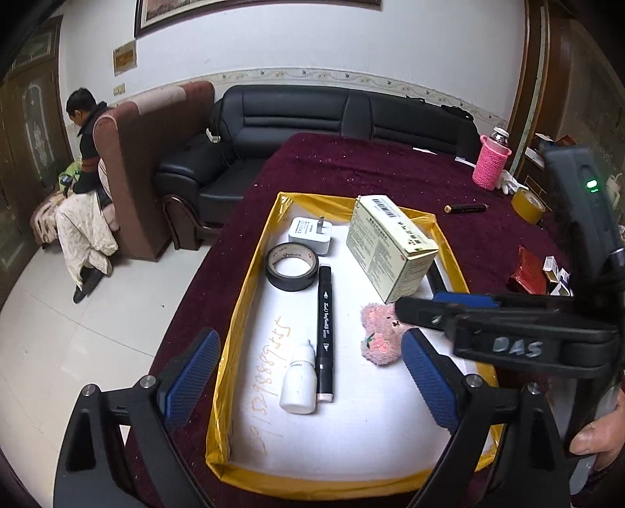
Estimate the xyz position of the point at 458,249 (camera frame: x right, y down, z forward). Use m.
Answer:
(0.227, -0.021, 0.323)

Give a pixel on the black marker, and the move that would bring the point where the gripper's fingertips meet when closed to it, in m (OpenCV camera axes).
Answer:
(324, 328), offset (0.012, 0.022, 0.074)

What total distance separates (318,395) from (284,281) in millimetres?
116

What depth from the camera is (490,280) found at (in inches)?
11.08

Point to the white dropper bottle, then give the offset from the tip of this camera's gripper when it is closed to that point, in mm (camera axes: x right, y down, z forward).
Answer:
(299,381), offset (-9, 52, 31)

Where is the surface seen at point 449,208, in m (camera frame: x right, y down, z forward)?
(0.259, -0.104, 0.391)

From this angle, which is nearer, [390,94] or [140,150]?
[140,150]

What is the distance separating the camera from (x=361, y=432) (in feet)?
0.50

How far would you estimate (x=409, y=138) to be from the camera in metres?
1.28

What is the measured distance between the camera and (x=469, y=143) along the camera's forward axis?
1226 mm

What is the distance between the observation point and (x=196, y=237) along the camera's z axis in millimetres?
1275

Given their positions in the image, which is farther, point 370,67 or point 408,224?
point 370,67

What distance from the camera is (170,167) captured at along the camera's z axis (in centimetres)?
99.9

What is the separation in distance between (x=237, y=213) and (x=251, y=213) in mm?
21

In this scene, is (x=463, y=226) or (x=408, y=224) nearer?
(x=408, y=224)

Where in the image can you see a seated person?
(84,128)

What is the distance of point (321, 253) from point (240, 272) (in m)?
0.10

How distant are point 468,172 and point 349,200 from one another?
54.7cm

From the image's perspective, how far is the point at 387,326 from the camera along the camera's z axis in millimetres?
194

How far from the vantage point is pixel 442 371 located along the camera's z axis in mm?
73
